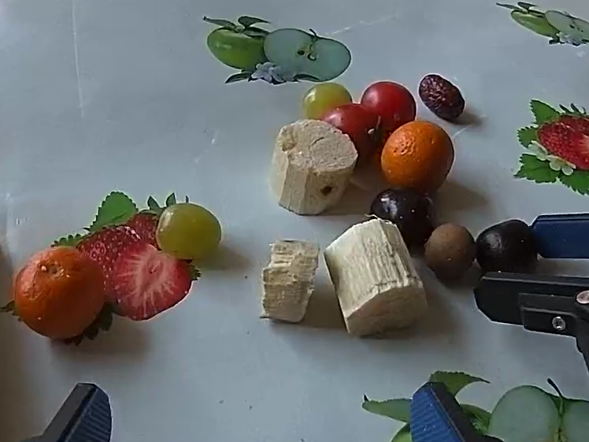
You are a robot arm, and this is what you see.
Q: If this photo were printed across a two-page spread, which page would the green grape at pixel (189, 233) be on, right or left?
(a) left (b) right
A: (a)
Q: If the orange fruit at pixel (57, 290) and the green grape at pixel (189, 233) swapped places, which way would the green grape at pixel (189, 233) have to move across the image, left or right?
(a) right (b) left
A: (b)
